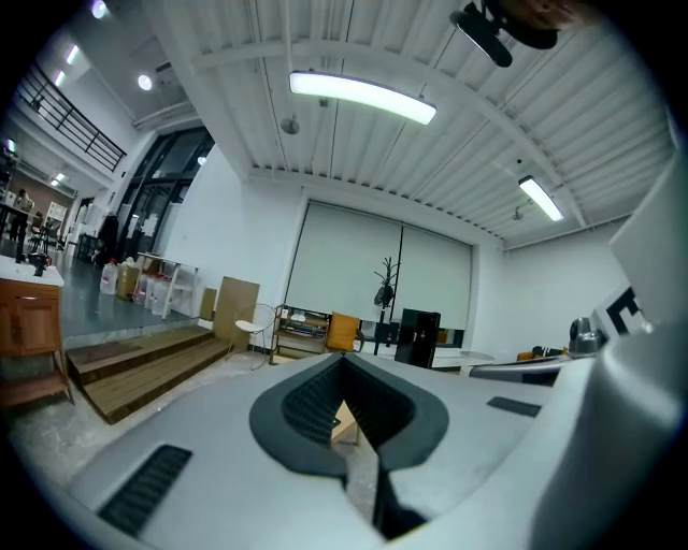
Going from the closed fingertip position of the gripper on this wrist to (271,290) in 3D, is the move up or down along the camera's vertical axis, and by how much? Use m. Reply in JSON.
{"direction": "down", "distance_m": 0.182}

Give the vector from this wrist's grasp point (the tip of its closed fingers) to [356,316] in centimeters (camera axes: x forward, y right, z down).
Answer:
(244.9, 21.1, 62.2)

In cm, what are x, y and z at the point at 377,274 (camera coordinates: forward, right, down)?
(245.7, 53.9, -0.2)

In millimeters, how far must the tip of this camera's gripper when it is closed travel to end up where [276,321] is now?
2335

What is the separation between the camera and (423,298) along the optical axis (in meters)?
2.755

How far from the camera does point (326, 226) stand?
8.850ft

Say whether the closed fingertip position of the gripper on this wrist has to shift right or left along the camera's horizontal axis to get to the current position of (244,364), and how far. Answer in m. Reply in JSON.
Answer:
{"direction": "left", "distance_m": 1.207}

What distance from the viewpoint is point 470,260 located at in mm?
3046

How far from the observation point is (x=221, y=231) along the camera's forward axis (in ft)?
7.364

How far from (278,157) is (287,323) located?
267.2cm

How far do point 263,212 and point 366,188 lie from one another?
174.1cm

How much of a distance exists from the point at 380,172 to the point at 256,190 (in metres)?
2.064

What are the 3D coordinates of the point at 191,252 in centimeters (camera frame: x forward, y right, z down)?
(211.7, -251.4, -36.2)

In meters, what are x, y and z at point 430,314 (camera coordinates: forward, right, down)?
(2.145, 1.268, 0.575)

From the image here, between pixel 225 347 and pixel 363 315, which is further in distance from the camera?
pixel 363 315

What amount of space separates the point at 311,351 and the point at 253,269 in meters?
1.508

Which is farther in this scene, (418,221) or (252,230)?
(418,221)

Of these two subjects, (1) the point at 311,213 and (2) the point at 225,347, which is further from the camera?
(1) the point at 311,213

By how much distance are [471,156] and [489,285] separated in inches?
106.24

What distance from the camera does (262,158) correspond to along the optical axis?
2169 millimetres

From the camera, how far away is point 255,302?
218.0 cm

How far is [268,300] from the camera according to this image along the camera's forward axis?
2.234 m

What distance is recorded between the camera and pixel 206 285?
210.2 cm

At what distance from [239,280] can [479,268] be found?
14.669 feet

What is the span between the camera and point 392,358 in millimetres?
2336
